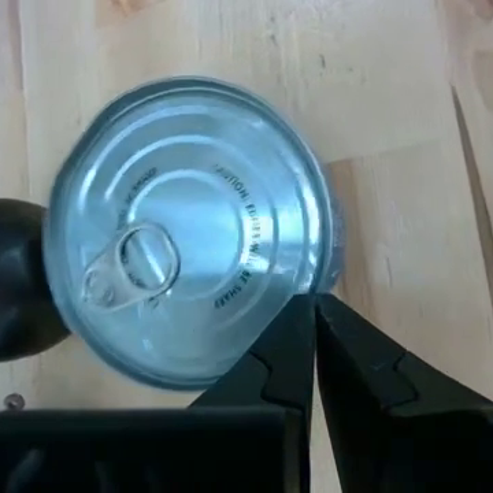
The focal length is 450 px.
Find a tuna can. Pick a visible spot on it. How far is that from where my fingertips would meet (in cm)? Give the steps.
Where the fingertips would meet: pixel (323, 319), depth ≈ 10.9 cm
Tuna can: pixel (195, 221), depth ≈ 12.2 cm
Ahead = object depth − fingertip depth = 12.2 − 10.9 = 1.3 cm
Right of the fingertips ≈ -3.4 cm
Down from the fingertips ≈ -2.4 cm
Straight-line distance = √(ahead² + right² + down²) = √(1.3² + (-3.4)² + (-2.4)²) = 4.4 cm
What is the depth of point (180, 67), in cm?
16.5
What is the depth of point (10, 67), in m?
0.197
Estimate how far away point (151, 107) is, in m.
0.126
